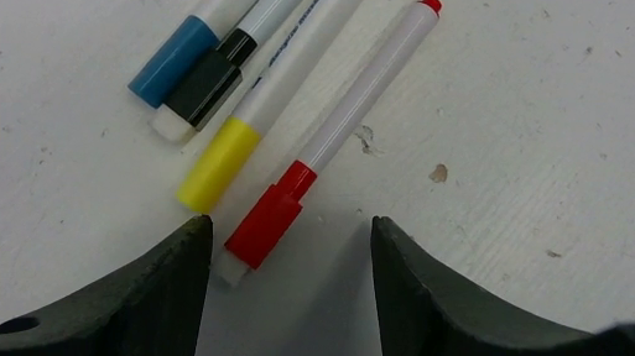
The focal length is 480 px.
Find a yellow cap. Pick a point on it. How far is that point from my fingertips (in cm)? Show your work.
Where the fingertips would meet: at (299, 225), depth ≈ 14.8 cm
Yellow cap: at (219, 163), depth ≈ 14.8 cm
Forward = object depth - fingertip depth = 14.8 - 14.8 = 0.0 cm
Right of the fingertips ≈ -2.4 cm
Down from the fingertips ≈ -1.9 cm
Distance = √(forward² + right² + down²) = √(0.0² + (-2.4)² + (-1.9)²) = 3.1 cm
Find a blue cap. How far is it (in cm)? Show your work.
Pixel: (170, 62)
Opposite edges: (140, 97), (207, 26)
Apparent span = √((207 - 140)² + (97 - 26)²) = 98 px
Physical span ≈ 3.0 cm
Depth = focal length × physical span / apparent span = 480 × 3.0 / 98 = 14.7 cm
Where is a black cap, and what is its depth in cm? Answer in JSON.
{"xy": [215, 84], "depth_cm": 14.6}
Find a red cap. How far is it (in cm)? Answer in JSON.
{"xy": [269, 216], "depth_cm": 14.9}
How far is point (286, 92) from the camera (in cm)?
15.7
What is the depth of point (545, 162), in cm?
16.4
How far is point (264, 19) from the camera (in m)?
0.153
